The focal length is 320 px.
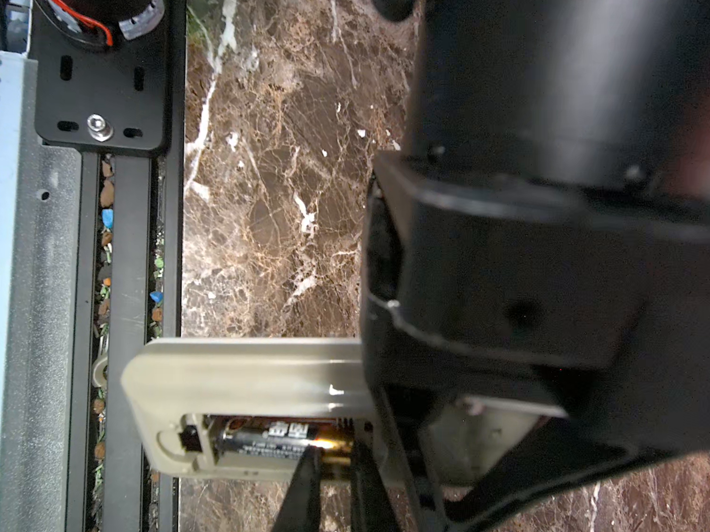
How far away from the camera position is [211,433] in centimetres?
9.4

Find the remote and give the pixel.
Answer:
(245, 371)

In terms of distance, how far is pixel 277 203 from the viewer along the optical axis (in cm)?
23.0

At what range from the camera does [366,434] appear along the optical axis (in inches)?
3.61

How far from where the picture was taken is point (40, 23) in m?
0.19

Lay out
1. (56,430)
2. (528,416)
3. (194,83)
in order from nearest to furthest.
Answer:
(528,416) < (56,430) < (194,83)

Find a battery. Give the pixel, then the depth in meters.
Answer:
(270, 437), 0.095 meters

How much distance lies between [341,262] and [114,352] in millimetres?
158

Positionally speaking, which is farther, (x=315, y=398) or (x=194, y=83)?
(x=194, y=83)

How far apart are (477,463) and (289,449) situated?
0.180 ft

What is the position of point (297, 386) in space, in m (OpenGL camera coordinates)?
(-0.016, -0.032, -0.087)

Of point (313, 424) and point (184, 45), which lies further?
point (184, 45)

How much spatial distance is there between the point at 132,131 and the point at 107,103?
2.0 cm

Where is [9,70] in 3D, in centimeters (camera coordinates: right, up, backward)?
(-21.1, 11.2, -18.4)

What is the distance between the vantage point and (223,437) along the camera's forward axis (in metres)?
0.10

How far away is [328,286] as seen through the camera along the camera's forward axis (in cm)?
23.4

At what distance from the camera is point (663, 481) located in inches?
12.52

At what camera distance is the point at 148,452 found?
94mm

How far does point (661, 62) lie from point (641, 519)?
42.3 cm
